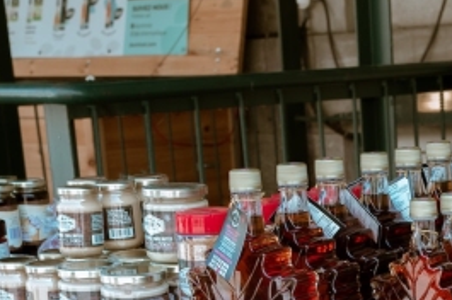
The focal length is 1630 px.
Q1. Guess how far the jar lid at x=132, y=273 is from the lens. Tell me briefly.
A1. Somewhere near 5.7 feet.

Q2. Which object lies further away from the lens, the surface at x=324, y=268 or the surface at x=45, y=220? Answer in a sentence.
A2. My answer is the surface at x=45, y=220.

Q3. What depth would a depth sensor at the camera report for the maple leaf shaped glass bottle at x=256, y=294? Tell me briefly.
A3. Roughly 5.3 feet.

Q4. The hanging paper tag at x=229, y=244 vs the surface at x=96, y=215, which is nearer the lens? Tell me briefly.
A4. The hanging paper tag at x=229, y=244, it seems.

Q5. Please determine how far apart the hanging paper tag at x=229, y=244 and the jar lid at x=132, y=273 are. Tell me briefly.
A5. 0.6 feet or so.

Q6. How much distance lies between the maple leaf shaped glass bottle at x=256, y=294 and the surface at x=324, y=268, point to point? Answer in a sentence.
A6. I get 0.3 feet.

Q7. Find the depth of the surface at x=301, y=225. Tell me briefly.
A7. Around 5.5 feet.

